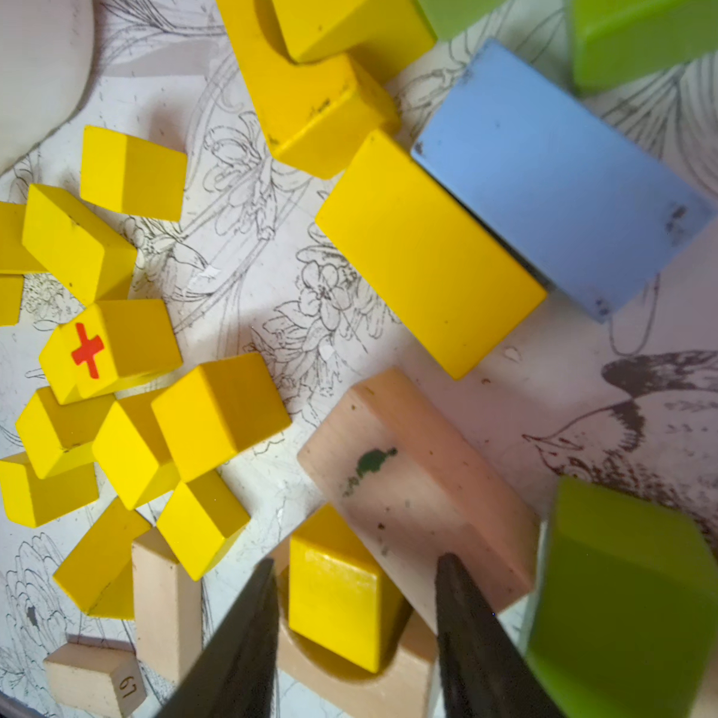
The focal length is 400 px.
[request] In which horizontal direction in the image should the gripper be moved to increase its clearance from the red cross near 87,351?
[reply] right
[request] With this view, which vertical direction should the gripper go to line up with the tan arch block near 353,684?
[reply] down
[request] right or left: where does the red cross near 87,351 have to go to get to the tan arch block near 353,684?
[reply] right
